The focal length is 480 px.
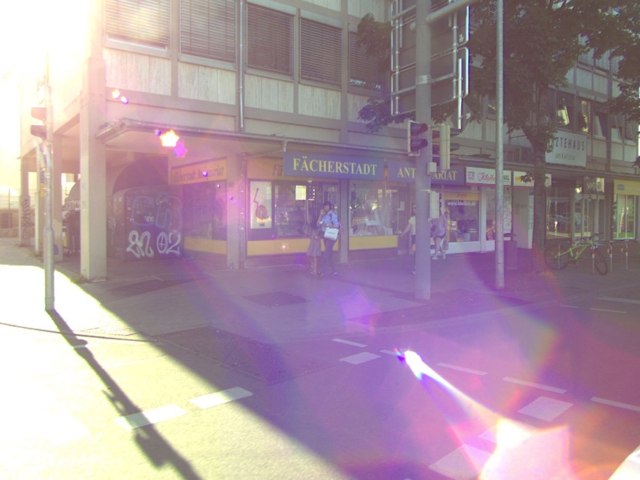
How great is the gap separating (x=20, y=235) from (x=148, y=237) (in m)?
8.59

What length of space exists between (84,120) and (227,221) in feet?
14.0

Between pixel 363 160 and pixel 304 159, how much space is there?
6.41 ft

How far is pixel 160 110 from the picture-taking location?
10674 mm

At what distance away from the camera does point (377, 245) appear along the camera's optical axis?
50.6 feet

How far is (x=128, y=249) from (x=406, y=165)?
823 cm

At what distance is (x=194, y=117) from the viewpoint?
11.2m

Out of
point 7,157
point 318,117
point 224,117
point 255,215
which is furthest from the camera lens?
point 7,157

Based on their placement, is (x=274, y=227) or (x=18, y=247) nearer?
(x=274, y=227)

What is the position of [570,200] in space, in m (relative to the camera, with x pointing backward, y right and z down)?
(-25.83, 12.35, -1.96)

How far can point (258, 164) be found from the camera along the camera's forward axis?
12.4 m

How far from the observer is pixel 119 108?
10.1 m

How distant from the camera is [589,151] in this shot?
2428 centimetres

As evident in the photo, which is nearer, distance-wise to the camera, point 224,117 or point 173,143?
point 173,143

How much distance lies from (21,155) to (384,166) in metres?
14.5

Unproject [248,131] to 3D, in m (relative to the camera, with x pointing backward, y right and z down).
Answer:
(-9.90, -1.51, -2.19)

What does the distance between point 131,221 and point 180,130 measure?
17.9 feet

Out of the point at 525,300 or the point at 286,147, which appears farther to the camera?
the point at 286,147

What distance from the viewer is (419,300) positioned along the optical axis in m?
8.94

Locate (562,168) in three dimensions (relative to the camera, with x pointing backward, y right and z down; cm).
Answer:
(-1953, 908, -263)

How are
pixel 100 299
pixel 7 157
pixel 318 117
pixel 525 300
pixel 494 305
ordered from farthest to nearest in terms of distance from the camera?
1. pixel 7 157
2. pixel 318 117
3. pixel 525 300
4. pixel 494 305
5. pixel 100 299

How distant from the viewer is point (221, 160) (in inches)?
497

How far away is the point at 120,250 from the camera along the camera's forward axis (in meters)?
13.7
